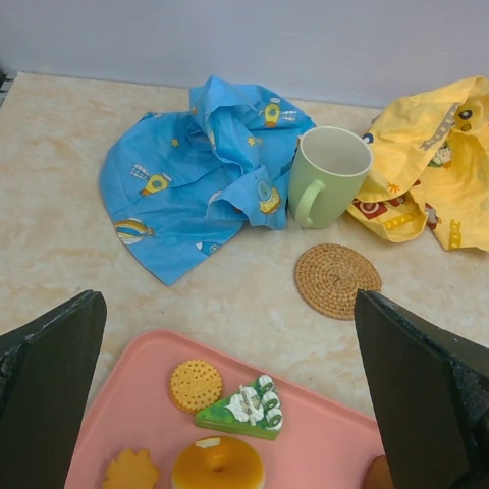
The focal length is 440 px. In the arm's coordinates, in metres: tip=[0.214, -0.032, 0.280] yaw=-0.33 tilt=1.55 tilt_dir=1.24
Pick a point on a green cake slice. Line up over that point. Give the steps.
Green cake slice: pixel (247, 413)
Where the gripper would land: (191, 463)
Offset right in the picture ≈ 0.042 m
Offset up in the picture ≈ 0.040 m
Picture right, in the arm's axes = (cos(yaw), sin(yaw)) = (cos(-0.33), sin(-0.33)) = (0.946, -0.324)
Picture up, in the arm's axes = (-sin(yaw), cos(yaw)) = (0.324, 0.946)
Move = offset right × picture right + offset up × picture up = 0.042 × (0.946, -0.324) + 0.040 × (0.324, 0.946) = (0.053, 0.024) m
Target = tip + move = (0.214, -0.032) + (0.053, 0.024) = (0.267, -0.008) m
Length of the move = √(0.053² + 0.024²) = 0.058 m
Lined up already (within 0.02 m)? 0.058 ≥ 0.02, so no
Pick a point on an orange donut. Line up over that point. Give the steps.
Orange donut: pixel (219, 464)
Where the gripper would land: (191, 463)
Offset right in the picture ≈ 0.021 m
Offset up in the picture ≈ 0.001 m
Picture right, in the arm's axes = (cos(yaw), sin(yaw)) = (cos(-0.33), sin(-0.33)) = (0.946, -0.324)
Picture up, in the arm's axes = (-sin(yaw), cos(yaw)) = (0.324, 0.946)
Move = offset right × picture right + offset up × picture up = 0.021 × (0.946, -0.324) + 0.001 × (0.324, 0.946) = (0.020, -0.006) m
Target = tip + move = (0.214, -0.032) + (0.020, -0.006) = (0.234, -0.038) m
Length of the move = √(0.020² + (-0.006)²) = 0.021 m
Lined up already (within 0.02 m)? 0.021 ≥ 0.02, so no
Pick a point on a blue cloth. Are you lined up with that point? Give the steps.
Blue cloth: pixel (195, 172)
Where the gripper would land: (191, 463)
Offset right in the picture ≈ -0.014 m
Offset up in the picture ≈ 0.335 m
Picture right, in the arm's axes = (cos(yaw), sin(yaw)) = (cos(-0.33), sin(-0.33)) = (0.946, -0.324)
Picture up, in the arm's axes = (-sin(yaw), cos(yaw)) = (0.324, 0.946)
Move = offset right × picture right + offset up × picture up = -0.014 × (0.946, -0.324) + 0.335 × (0.324, 0.946) = (0.095, 0.321) m
Target = tip + move = (0.214, -0.032) + (0.095, 0.321) = (0.309, 0.289) m
Length of the move = √(0.095² + 0.321²) = 0.335 m
Lined up (within 0.02 m)? 0.335 ≥ 0.02, so no
